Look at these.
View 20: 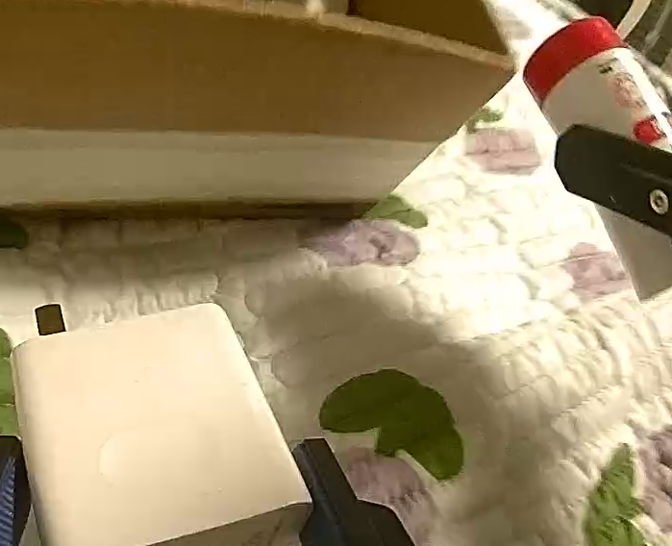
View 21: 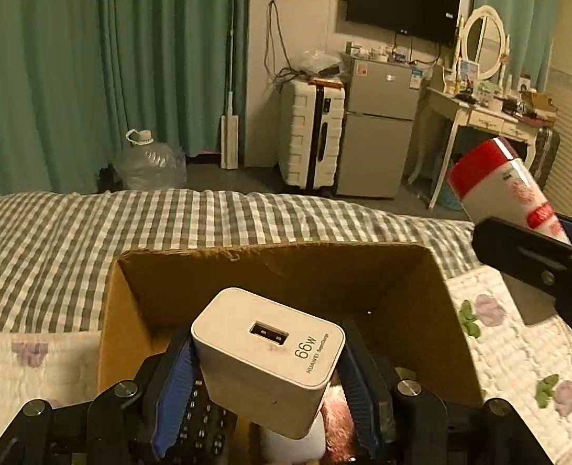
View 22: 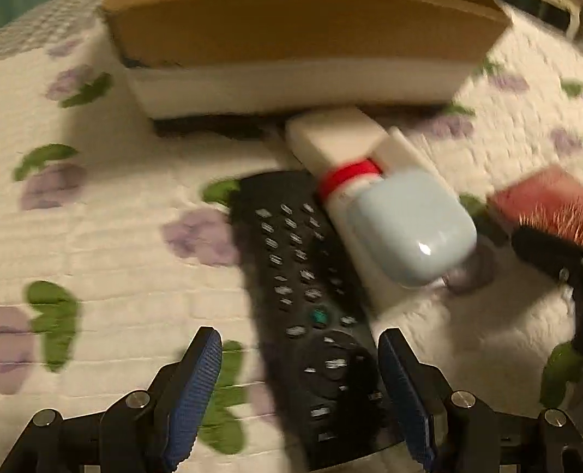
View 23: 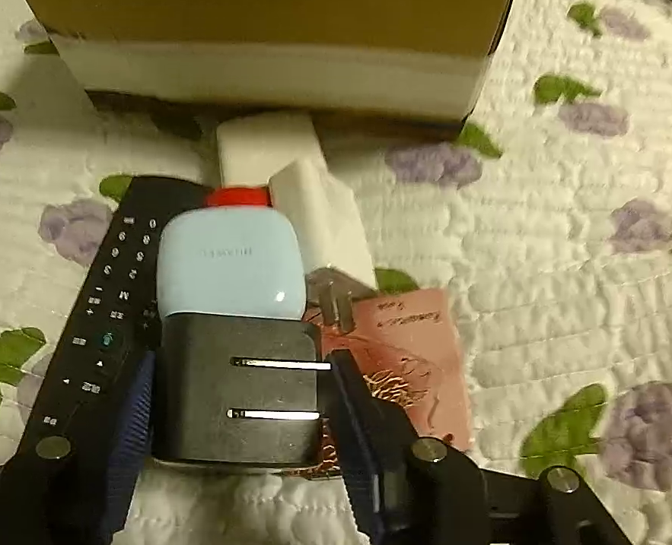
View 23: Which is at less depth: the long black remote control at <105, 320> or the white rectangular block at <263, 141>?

long black remote control

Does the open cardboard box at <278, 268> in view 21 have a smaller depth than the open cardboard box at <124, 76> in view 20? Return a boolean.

false

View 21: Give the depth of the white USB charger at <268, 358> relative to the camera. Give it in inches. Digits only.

3.6

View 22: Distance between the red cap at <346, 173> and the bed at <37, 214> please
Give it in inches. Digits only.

7.1

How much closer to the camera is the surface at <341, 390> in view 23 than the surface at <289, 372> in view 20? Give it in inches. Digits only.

3.3

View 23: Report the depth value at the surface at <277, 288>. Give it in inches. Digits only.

5.7

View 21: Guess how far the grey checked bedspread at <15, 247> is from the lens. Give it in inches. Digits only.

11.7

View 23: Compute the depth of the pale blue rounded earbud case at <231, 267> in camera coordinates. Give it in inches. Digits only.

5.7

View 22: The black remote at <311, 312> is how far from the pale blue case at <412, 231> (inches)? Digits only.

2.0

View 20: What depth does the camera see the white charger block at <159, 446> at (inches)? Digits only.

3.9

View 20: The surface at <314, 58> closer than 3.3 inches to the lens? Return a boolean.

false

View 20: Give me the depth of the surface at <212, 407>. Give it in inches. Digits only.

4.2

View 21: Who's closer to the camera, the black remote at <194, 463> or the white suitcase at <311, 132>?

black remote

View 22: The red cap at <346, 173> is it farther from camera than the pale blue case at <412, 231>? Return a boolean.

true

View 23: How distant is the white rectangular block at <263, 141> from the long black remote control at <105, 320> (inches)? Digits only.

4.3

